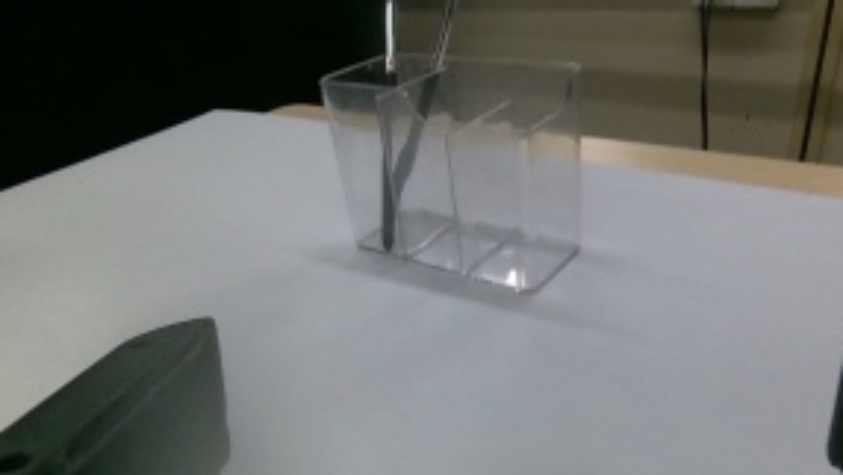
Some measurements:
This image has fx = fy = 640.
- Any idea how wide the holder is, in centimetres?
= 13.2
